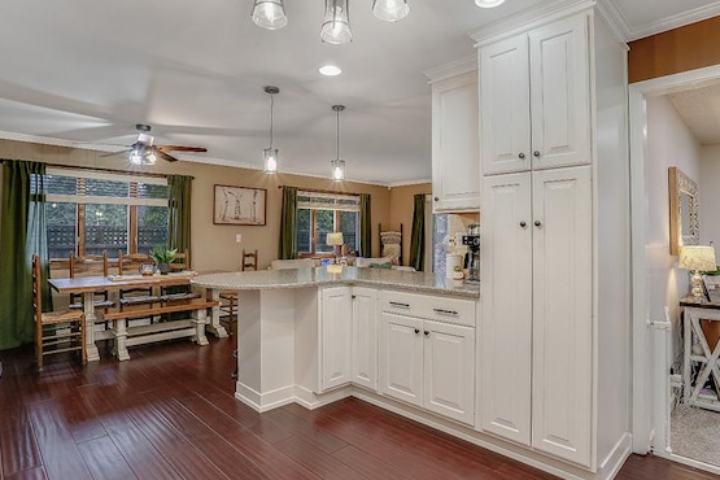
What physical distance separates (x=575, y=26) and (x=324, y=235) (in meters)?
6.46

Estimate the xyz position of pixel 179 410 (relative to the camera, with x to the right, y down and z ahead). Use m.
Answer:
(-1.29, 1.23, 3.02)

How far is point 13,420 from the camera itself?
2.85m

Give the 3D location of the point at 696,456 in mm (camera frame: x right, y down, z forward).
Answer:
(1956, 1257, 2372)

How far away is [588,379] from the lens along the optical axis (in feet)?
6.57

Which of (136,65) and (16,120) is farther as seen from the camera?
(16,120)

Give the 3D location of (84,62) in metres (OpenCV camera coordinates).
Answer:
(-1.87, -1.20, 2.93)

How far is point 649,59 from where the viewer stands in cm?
238

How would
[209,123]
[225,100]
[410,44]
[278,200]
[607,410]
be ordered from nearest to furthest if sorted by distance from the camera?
[607,410], [410,44], [225,100], [209,123], [278,200]

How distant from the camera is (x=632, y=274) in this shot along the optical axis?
2.39 metres

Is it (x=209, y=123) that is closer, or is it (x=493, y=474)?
(x=493, y=474)

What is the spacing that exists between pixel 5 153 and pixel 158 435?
13.6 feet

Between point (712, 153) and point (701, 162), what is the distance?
17cm

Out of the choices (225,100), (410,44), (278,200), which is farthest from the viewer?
(278,200)

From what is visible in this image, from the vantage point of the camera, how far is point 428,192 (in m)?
8.44

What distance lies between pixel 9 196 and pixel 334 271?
12.9ft

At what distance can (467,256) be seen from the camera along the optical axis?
3093 mm

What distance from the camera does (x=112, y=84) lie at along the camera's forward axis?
10.9ft

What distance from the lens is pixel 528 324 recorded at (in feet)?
7.25

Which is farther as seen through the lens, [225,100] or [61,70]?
[225,100]

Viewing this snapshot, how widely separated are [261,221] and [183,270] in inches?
73.4

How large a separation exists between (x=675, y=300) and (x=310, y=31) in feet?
11.4

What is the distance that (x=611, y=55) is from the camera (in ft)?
7.34
